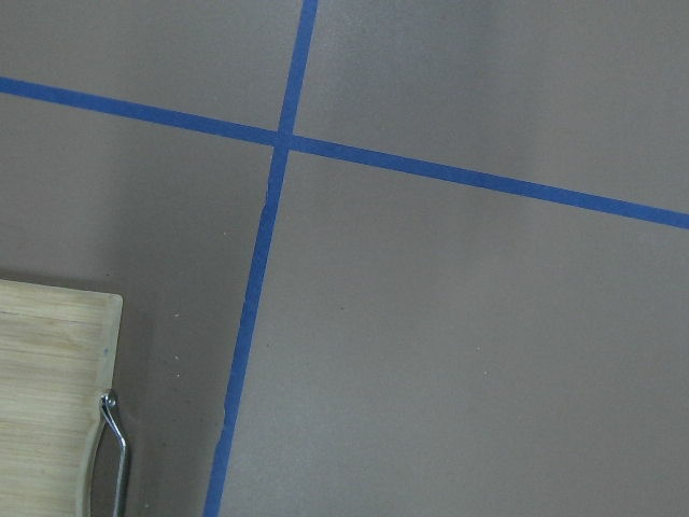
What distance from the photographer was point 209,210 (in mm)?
338

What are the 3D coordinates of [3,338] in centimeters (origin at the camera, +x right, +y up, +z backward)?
(-21.7, -5.2, -31.5)

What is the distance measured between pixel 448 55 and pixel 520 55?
0.169 feet

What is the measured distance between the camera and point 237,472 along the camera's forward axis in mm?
339

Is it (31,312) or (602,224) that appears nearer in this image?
(31,312)

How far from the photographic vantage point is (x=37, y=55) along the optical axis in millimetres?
331

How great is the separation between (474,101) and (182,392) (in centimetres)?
28.4

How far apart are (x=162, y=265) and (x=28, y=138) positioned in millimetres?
122

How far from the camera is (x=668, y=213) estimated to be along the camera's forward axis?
356mm

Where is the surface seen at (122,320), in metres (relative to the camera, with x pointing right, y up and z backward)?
(-0.150, -0.043, -0.334)

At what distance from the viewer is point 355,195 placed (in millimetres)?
344

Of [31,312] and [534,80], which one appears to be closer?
[31,312]

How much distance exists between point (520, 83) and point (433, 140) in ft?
0.245

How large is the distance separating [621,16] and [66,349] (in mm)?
444

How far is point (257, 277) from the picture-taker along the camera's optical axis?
34.0 cm

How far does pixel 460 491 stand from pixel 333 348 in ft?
0.443

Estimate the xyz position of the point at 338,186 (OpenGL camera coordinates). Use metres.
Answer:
(-0.004, 0.048, -0.343)

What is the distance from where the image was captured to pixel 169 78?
336 mm

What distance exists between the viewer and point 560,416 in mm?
352

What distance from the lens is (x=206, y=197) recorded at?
33.8 centimetres

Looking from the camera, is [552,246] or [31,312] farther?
[552,246]
